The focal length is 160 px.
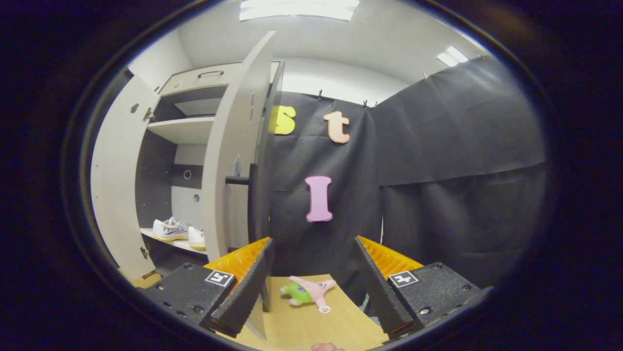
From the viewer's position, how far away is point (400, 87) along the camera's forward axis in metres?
1.432

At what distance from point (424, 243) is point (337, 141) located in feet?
2.980

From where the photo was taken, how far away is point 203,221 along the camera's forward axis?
12.1 cm

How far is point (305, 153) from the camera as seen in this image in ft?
3.108

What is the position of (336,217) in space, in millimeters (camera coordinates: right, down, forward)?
(143, 267, 936)

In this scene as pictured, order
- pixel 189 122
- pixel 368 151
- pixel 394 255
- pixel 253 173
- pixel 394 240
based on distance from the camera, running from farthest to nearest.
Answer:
pixel 368 151 → pixel 394 240 → pixel 189 122 → pixel 253 173 → pixel 394 255

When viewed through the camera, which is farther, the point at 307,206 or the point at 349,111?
the point at 349,111

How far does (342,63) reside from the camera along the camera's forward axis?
129.2 cm

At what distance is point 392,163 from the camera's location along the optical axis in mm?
892

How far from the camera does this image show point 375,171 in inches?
39.69

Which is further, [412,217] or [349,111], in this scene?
[349,111]

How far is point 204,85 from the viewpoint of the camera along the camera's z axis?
0.362 m

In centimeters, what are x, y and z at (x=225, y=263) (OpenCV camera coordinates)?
(-6.6, 7.2, 8.7)

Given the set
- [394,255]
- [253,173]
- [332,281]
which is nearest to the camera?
[394,255]

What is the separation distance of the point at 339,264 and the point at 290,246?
0.379 m

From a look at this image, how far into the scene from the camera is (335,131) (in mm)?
1024

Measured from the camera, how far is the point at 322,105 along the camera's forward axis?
1.075m

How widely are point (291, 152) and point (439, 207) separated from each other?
916 millimetres

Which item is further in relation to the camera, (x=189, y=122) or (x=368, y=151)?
(x=368, y=151)

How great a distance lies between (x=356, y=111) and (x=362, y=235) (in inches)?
41.75

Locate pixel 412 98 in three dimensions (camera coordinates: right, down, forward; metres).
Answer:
(0.636, -0.591, 0.721)

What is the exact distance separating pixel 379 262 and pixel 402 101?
1.126 meters

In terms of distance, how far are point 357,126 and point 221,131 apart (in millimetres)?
1088
